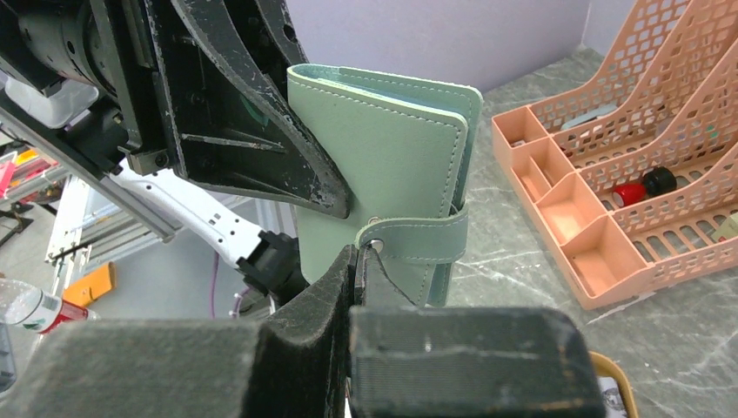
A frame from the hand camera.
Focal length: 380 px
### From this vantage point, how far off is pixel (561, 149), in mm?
627 millimeters or so.

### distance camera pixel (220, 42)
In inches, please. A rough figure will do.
The depth is 5 inches.

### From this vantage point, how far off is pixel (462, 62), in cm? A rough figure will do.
Somewhere near 78 centimeters.

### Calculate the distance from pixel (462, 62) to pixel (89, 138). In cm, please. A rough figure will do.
Best guess: 66 centimeters.

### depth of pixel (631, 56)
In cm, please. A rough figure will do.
I'd estimate 60 centimeters.

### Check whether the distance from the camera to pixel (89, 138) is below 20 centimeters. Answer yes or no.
no

